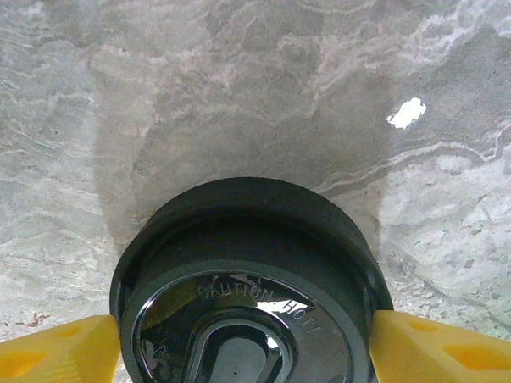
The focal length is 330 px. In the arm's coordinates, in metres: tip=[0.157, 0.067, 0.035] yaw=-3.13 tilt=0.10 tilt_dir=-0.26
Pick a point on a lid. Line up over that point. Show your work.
Lid: at (241, 246)
Spot straight below the gripper: (244, 329)
Offset right in the picture ≈ -0.001 m
Offset up in the picture ≈ 0.026 m
Picture right, in the arm's axes = (cos(yaw), sin(yaw)) = (cos(-3.13), sin(-3.13)) = (-1.000, -0.012)
Picture up, in the arm's axes = (-sin(yaw), cos(yaw)) = (0.012, -1.000)
Move = offset right * picture right + offset up * picture up = -0.001 * (-1.000, -0.012) + 0.026 * (0.012, -1.000) = (0.001, -0.026) m
New position = tip + move = (0.157, 0.067) + (0.001, -0.026) = (0.158, 0.041) m
Length of the move = sqrt(0.001^2 + (-0.026)^2) = 0.026 m
Lined up before moving (within 0.02 m)? 0.026 >= 0.02, so no
